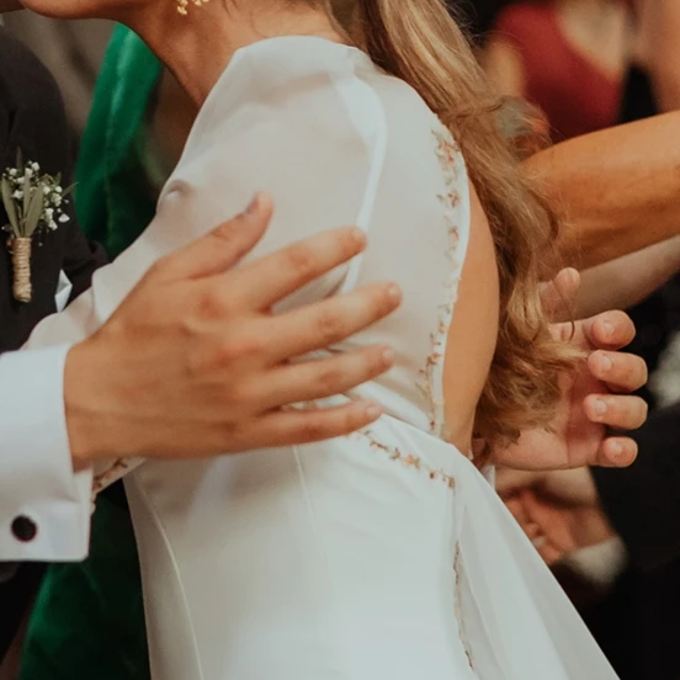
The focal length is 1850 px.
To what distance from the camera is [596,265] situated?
8.52ft

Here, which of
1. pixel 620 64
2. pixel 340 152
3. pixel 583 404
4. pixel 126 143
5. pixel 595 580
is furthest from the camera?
pixel 620 64

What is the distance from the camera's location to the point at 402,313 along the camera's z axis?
1.84m

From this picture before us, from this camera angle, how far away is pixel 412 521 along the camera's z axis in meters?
1.88

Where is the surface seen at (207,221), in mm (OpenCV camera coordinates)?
(-123, -110, 1717)

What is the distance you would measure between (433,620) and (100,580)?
0.88 m

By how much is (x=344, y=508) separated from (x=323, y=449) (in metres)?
0.06

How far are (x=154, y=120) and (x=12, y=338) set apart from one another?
51 centimetres

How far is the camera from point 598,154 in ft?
8.28

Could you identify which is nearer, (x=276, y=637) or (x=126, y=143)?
(x=276, y=637)

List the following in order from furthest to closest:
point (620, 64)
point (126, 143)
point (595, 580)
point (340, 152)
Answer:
point (620, 64), point (595, 580), point (126, 143), point (340, 152)

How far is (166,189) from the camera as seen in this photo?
1.76 meters

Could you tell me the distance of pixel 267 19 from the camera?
6.42 ft

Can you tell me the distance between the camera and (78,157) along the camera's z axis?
3112 mm

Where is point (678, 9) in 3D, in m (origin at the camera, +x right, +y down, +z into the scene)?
(0.89, -0.87, 4.90)

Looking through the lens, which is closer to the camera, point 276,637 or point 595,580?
point 276,637

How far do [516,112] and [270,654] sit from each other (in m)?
0.83

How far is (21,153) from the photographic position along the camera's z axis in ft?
8.10

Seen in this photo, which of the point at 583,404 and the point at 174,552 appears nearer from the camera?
the point at 174,552

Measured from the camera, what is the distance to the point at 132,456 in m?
1.65

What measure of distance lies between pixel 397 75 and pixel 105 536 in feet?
2.93

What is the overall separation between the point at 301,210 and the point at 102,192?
1187mm

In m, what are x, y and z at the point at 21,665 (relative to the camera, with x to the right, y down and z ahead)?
(-0.47, 0.48, 2.76)
